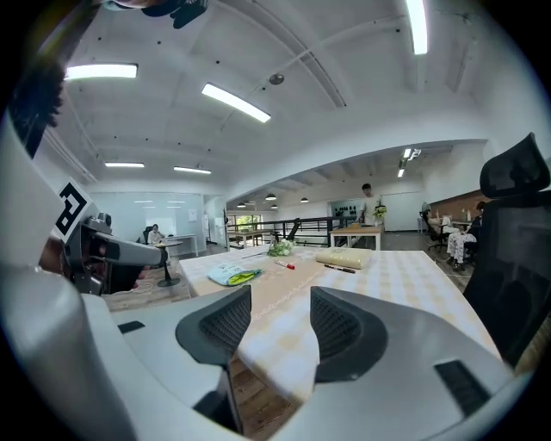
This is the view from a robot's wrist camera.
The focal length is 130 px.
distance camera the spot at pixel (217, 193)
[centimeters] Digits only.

554.4

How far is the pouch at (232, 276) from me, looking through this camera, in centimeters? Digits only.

44.2

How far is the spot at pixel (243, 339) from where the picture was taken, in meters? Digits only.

0.185

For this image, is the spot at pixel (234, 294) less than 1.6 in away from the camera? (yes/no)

no

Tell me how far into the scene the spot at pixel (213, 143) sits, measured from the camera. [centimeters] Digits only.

386.0

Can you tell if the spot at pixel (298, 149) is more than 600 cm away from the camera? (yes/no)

no

